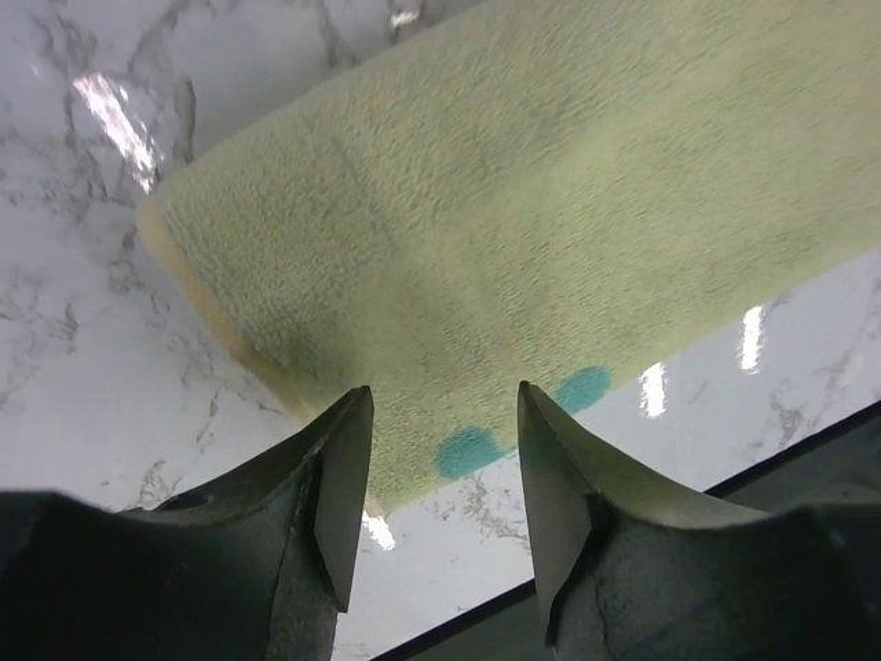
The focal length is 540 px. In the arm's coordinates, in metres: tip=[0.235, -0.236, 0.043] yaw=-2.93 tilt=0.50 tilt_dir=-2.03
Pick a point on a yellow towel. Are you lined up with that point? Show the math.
Yellow towel: at (548, 192)
Where the gripper would land: (428, 375)
Gap right in the picture ≈ 0.035 m
Gap up in the picture ≈ 0.052 m
Picture right, in the arm's axes = (cos(yaw), sin(yaw)) = (cos(-2.93), sin(-2.93)) = (-0.978, -0.210)
Picture up, in the arm's axes = (-sin(yaw), cos(yaw)) = (0.210, -0.978)
Move = gap right × picture right + gap up × picture up = 0.035 × (-0.978, -0.210) + 0.052 × (0.210, -0.978) = (-0.023, -0.058) m
Target = tip + move = (0.235, -0.236) + (-0.023, -0.058) = (0.212, -0.294) m
Length of the move = √((-0.023)² + (-0.058)²) = 0.062 m
Lined up (within 0.02 m)? 0.062 ≥ 0.02, so no
